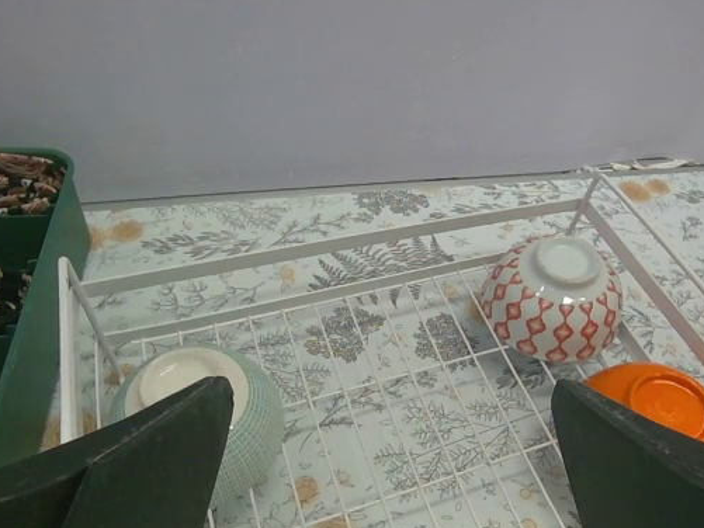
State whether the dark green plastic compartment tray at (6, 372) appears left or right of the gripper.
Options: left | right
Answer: left
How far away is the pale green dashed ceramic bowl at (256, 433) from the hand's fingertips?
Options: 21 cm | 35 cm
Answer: 21 cm
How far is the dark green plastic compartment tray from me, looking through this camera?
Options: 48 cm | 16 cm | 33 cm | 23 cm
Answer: 33 cm
